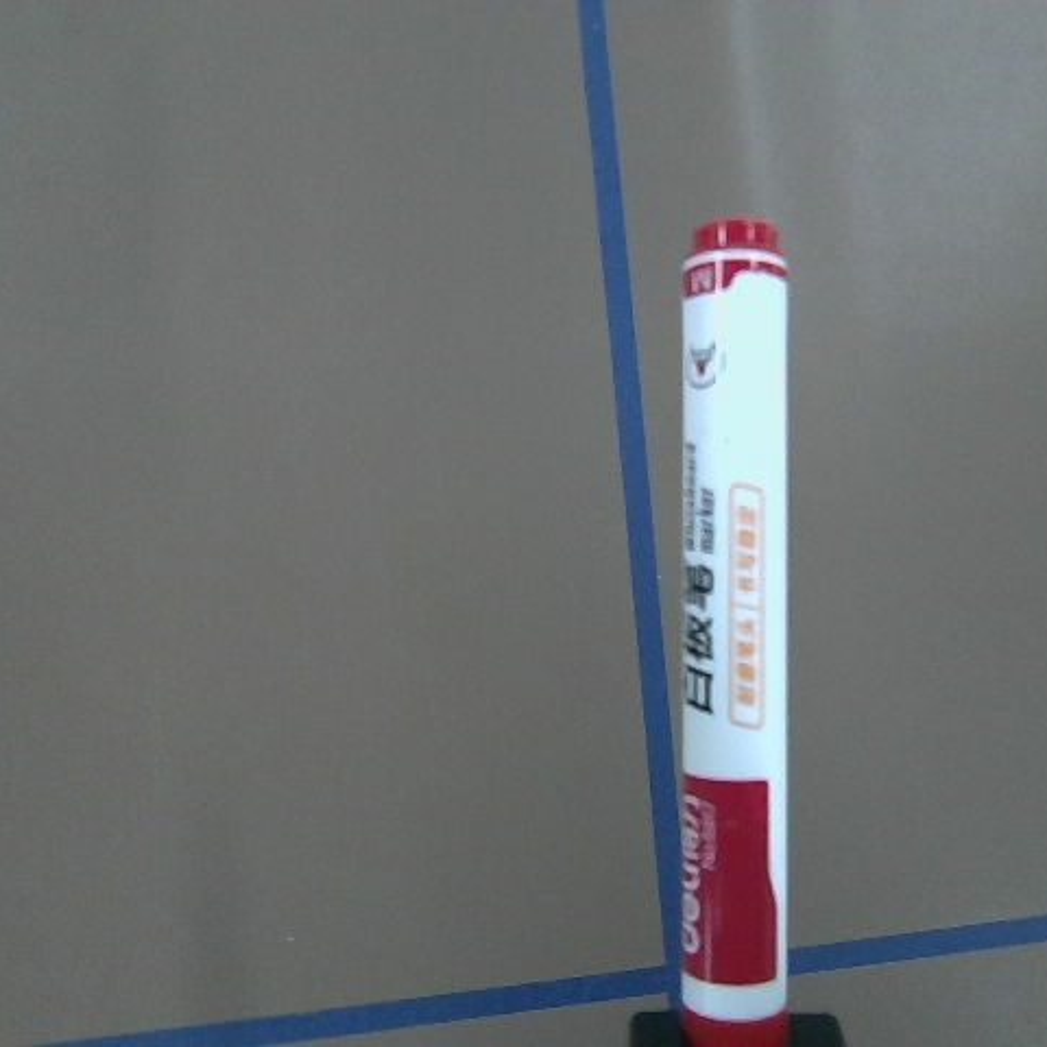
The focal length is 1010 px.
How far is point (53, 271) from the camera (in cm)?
35.8
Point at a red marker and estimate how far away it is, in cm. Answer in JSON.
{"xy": [736, 271], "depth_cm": 13.2}
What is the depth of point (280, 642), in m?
0.363
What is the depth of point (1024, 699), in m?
0.392
